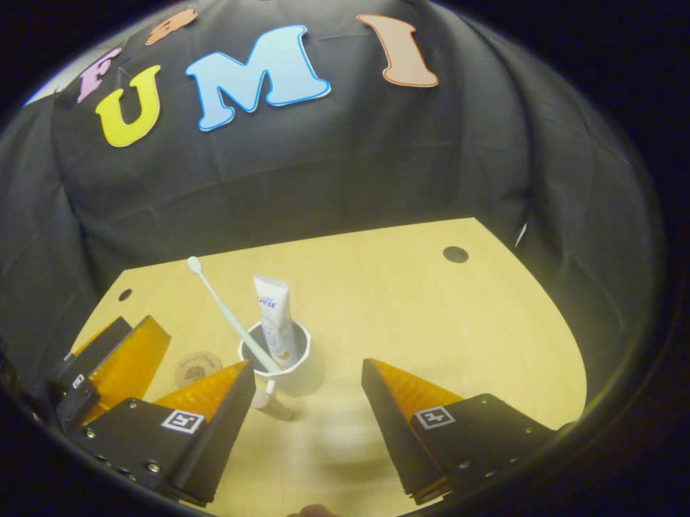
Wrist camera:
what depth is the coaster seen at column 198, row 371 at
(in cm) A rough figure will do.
About 24 centimetres.
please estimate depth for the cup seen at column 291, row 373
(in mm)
I'd say 183 millimetres.
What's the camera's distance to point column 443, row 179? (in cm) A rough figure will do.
56 centimetres, roughly.
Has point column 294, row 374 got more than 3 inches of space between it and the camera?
yes
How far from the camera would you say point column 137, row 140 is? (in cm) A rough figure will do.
About 41 centimetres.
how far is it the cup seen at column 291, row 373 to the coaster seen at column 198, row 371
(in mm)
Somewhere around 177 millimetres.
